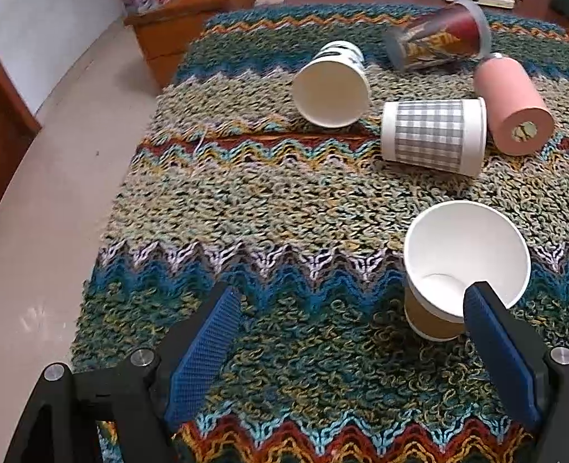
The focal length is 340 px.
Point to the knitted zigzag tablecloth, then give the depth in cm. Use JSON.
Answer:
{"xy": [292, 203], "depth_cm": 29.2}

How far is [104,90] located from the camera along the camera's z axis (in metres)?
1.706

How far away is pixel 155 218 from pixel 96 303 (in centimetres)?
10.1

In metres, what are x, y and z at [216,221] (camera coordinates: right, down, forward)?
(-0.060, -0.008, 0.298)

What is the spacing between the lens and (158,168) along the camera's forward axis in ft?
1.128

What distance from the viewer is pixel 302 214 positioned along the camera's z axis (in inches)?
11.17

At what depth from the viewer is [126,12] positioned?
1078 mm

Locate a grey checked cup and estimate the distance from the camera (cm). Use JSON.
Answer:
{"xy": [433, 145], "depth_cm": 24.2}

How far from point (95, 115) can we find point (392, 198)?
1.837 m

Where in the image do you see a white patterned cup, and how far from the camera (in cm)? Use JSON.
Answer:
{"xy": [331, 84], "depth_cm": 28.5}

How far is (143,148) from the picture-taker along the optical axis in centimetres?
36.6

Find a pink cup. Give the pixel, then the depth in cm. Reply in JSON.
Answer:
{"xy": [514, 106], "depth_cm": 23.3}

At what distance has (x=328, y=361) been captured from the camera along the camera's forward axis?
0.734 ft

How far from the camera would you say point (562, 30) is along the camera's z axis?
384mm

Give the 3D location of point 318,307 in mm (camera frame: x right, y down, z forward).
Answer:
(24, 56, 245)

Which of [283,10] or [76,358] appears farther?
[283,10]

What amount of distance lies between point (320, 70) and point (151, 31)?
1.259m

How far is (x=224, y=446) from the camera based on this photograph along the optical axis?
20.7cm

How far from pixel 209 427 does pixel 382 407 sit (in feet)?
0.404

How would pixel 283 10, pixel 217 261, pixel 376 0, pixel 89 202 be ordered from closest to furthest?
1. pixel 217 261
2. pixel 283 10
3. pixel 376 0
4. pixel 89 202

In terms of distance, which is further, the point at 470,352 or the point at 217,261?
the point at 217,261

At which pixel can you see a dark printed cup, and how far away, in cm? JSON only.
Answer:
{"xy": [436, 42], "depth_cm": 31.2}
